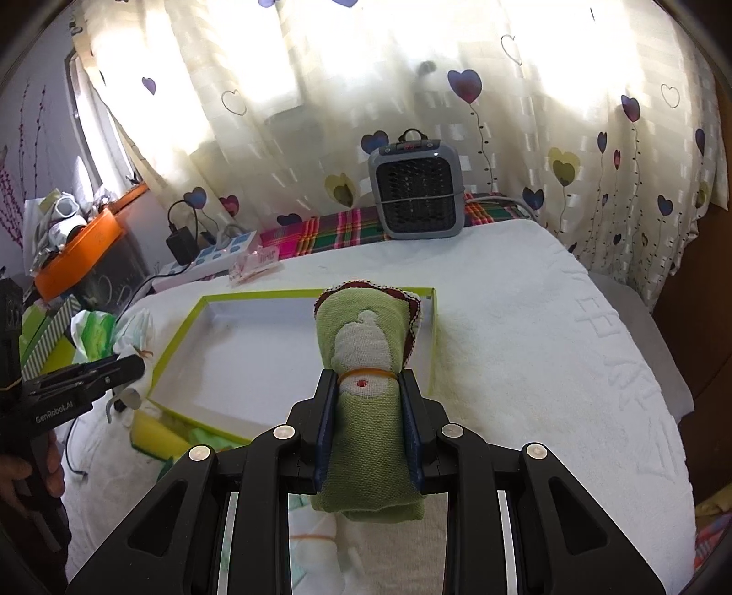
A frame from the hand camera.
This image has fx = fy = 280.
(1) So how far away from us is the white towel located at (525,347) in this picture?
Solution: 208 mm
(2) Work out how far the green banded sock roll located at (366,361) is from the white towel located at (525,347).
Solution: 167 mm
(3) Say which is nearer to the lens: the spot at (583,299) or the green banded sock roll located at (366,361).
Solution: The green banded sock roll located at (366,361)
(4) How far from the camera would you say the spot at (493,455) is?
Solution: 68 mm
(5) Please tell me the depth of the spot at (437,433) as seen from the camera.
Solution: 76 mm
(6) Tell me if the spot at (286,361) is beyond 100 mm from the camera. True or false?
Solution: True
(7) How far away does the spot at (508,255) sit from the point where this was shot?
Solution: 297 mm
